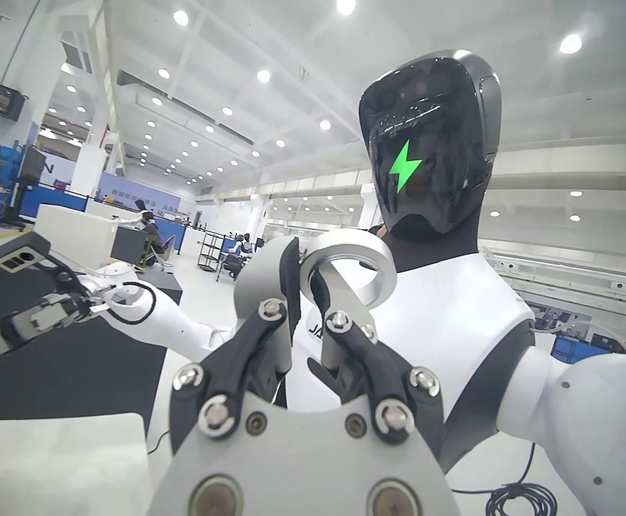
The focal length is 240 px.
**Question:** Say the depth of the surface at <208, 135>.
A) 3.76 m
B) 6.78 m
**Answer:** B) 6.78 m

**Question:** From the camera, how far is the surface at <124, 110>?
A) 6.15 m
B) 10.36 m
**Answer:** A) 6.15 m

**Question:** If I'm looking through this camera, how far away is the surface at <222, 46>?
A) 3.88 m
B) 2.10 m
**Answer:** A) 3.88 m

**Question:** Is the surface at <270, 307> nearer the camera than the surface at <316, 7> is?
A) Yes
B) No
**Answer:** A) Yes

**Question:** When you look at this picture and think about how far things are from the camera, which would you say is nearer, the surface at <293, 135> or the surface at <107, 483>?
A) the surface at <107, 483>
B) the surface at <293, 135>
**Answer:** A) the surface at <107, 483>

**Question:** Estimate the distance that separates the surface at <270, 307> and the surface at <208, 135>.
A) 15.15 m
B) 4.41 m
C) 28.08 m
D) 8.17 m
**Answer:** D) 8.17 m

**Question:** Tell me the distance between the surface at <293, 135> and the surface at <316, 7>.
A) 10.11 m
B) 5.48 m
C) 2.97 m
**Answer:** C) 2.97 m

